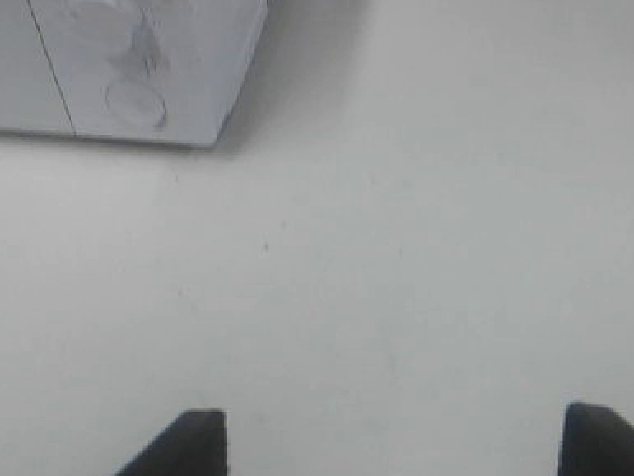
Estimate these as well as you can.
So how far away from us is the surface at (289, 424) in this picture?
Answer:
It's roughly 42.1 centimeters from the lens.
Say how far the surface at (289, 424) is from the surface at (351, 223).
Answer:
My estimate is 14.1 centimeters.
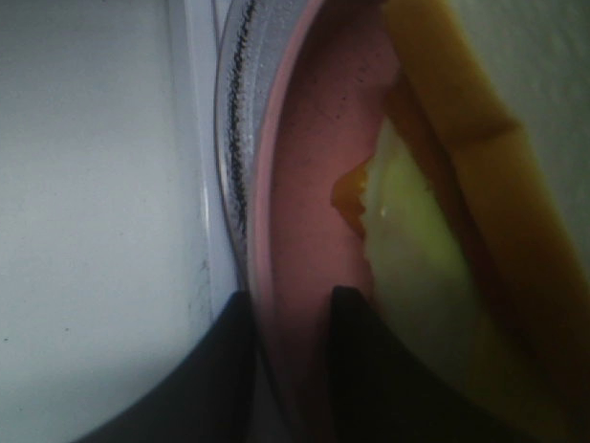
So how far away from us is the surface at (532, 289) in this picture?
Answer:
It's roughly 12.0 centimeters from the lens.
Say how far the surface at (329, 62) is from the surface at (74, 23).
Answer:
My estimate is 9.4 centimeters.
